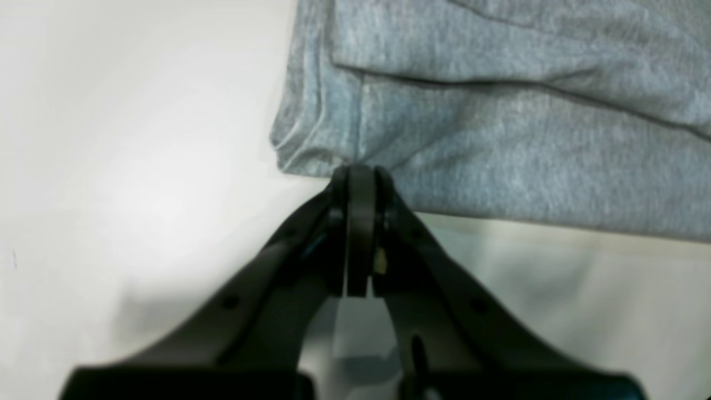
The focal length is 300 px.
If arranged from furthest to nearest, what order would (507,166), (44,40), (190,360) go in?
1. (507,166)
2. (44,40)
3. (190,360)

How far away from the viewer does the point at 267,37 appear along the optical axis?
0.402ft

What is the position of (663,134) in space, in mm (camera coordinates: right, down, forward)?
(176, -40, 173)

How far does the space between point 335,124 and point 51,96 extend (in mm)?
102

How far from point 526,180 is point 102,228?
7.39 inches

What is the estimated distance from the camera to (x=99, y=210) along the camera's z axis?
11.5 cm

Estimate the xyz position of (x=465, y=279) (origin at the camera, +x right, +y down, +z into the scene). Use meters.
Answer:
(0.025, 0.018, 0.071)

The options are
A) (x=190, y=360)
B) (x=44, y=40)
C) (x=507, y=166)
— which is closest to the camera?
(x=190, y=360)

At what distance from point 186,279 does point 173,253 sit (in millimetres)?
12

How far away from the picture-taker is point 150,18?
4.38 inches

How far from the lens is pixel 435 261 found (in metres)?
0.08

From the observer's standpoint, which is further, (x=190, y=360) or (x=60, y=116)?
(x=60, y=116)

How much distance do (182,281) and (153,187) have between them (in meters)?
0.04

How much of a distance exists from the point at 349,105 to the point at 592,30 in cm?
14.4

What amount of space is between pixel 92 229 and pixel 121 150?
3.2 centimetres

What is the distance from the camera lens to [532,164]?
0.15m

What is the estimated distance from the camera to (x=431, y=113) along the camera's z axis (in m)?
0.14

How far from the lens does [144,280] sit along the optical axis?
0.402 feet

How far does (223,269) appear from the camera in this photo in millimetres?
131

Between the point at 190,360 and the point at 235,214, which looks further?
the point at 235,214

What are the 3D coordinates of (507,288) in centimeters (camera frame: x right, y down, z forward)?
(8.5, 5.0, 17.5)

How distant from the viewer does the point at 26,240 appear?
110 millimetres
